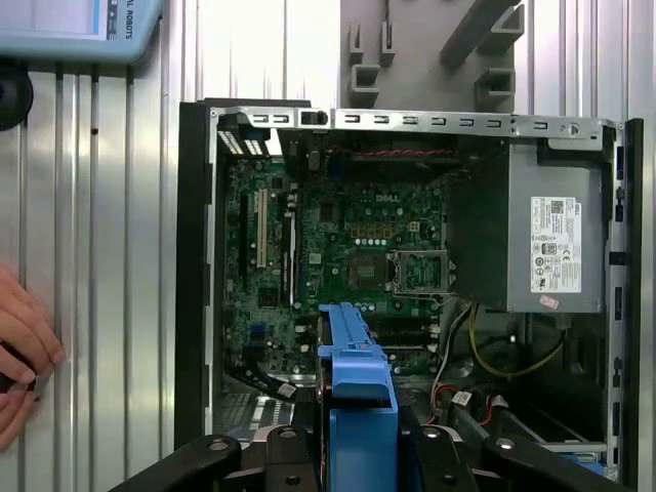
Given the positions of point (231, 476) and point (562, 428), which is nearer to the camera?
point (231, 476)

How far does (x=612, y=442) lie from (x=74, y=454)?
0.544 meters

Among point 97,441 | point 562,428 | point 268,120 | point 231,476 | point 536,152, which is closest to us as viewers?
point 231,476

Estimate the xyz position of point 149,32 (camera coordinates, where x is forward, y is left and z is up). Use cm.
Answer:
(43.8, 19.2, 23.8)

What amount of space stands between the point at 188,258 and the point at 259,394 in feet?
0.710

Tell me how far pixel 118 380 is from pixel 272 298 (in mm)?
205

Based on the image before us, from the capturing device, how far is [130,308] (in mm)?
470

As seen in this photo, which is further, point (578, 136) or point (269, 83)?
point (269, 83)

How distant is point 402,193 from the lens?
0.465 meters

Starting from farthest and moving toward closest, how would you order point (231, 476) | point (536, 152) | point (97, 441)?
point (97, 441), point (536, 152), point (231, 476)

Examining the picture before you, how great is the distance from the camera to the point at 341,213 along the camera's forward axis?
0.461m

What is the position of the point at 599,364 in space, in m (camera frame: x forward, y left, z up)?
(0.328, -0.223, -0.093)

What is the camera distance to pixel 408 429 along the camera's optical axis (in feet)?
0.409

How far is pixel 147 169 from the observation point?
0.472 metres

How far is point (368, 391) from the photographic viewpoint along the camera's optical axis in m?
0.127

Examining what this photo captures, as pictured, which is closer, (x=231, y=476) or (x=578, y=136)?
(x=231, y=476)

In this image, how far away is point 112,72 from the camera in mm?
470

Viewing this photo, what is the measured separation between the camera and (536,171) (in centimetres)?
32.8

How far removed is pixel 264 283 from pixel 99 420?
0.251m

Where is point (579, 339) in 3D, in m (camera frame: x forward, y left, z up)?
(0.334, -0.211, -0.074)

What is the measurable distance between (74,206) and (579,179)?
519 millimetres

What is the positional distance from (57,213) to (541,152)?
507 millimetres

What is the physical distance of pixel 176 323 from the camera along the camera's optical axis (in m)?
0.297
